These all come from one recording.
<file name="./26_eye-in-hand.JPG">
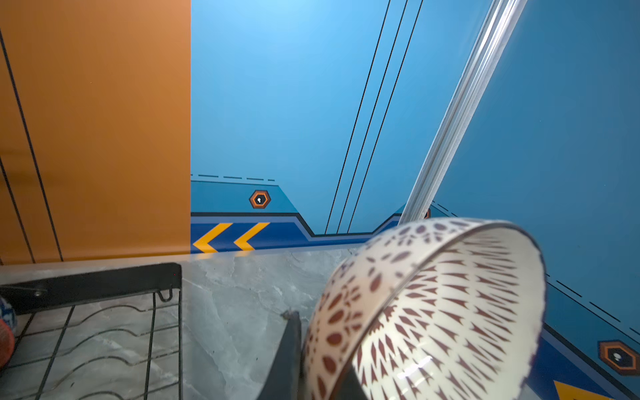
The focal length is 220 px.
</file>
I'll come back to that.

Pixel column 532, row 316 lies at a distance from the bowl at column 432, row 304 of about 3.9 cm.
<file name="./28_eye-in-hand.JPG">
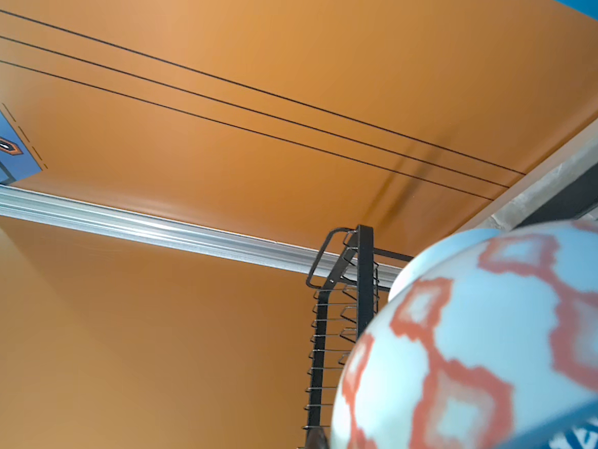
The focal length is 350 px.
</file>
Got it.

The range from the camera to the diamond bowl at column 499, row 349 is 4.9 cm.
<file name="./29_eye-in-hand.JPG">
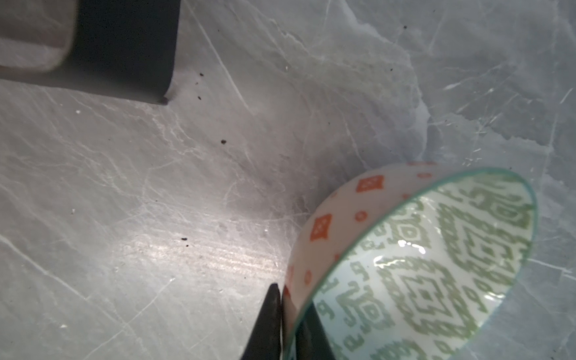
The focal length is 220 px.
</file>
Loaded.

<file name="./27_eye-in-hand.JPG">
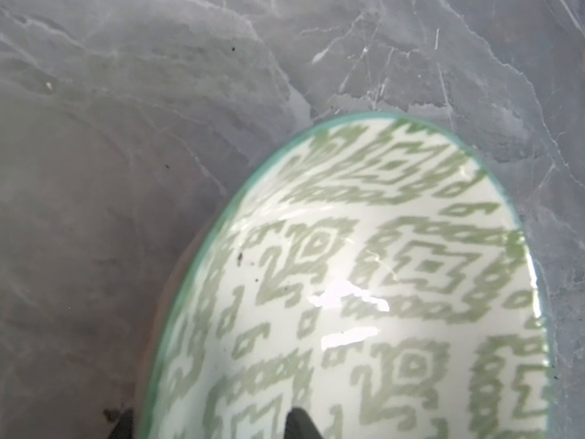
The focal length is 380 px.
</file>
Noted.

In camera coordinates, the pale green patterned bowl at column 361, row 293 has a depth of 13.5 cm.
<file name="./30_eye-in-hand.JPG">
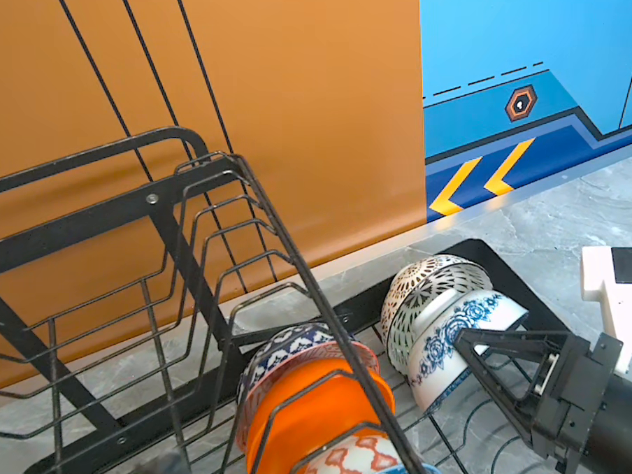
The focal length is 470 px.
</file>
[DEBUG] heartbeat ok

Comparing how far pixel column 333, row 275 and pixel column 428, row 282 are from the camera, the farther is pixel column 333, row 275.
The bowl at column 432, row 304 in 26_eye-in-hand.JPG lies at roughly 12.1 cm from the camera.
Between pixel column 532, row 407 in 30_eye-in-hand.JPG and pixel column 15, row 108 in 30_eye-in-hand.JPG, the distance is 41.8 cm.
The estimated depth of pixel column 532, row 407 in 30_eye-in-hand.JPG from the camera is 27.1 cm.
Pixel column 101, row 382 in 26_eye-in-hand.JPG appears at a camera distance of 25.2 cm.
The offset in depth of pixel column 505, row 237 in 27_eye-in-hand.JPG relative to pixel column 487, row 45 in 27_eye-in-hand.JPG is -12.7 cm.
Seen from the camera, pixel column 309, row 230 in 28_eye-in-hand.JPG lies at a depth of 74.9 cm.
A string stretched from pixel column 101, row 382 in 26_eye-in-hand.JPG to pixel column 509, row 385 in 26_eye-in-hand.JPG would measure 37.8 cm.
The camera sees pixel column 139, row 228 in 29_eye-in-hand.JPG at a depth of 13.3 cm.
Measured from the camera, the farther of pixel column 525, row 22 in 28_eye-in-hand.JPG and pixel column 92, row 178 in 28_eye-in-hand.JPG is pixel column 92, row 178 in 28_eye-in-hand.JPG.
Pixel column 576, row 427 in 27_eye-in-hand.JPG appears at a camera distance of 28.2 cm.
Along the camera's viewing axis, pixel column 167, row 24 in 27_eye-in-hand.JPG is 11.7 cm out.
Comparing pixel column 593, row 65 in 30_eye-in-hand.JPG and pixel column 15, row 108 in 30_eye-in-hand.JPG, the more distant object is pixel column 593, row 65 in 30_eye-in-hand.JPG.
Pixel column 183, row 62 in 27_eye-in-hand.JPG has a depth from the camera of 12.0 cm.
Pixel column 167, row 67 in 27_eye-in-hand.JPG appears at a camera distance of 11.6 cm.
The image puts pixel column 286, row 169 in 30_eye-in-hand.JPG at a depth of 50.1 cm.
